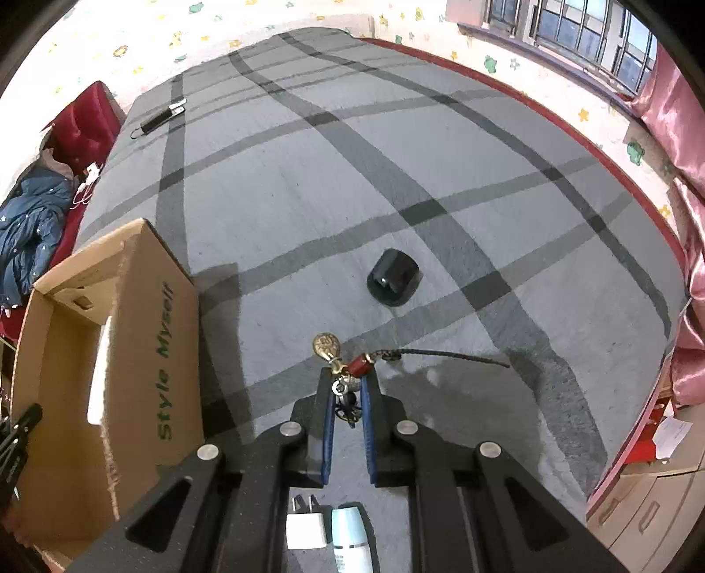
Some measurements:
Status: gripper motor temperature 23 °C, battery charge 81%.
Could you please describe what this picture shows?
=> A gripper is holding a small ornament with a dark cord above a grey striped bed-like surface, with a cardboard box and several small items around it.
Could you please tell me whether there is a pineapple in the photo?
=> No, there isn't.
which is nearer, the pale tube at pixel (350, 537) or the spot at (298, 189)
=> The pale tube at pixel (350, 537).
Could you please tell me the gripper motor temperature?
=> The gripper motor temperature is 23 °C.
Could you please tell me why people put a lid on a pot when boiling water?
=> A lid keeps heat in, so the water boils faster and uses less energy.
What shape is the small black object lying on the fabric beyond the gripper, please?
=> It looks like a short cylinder with rounded edges.
Checking: how far is the spot at (122, 254) from my camera right now? No need to be exact.
=> 6 inches.
Identify the one closer to the camera: the keychain at pixel (341, 366) or the spot at (234, 347).
=> The keychain at pixel (341, 366).
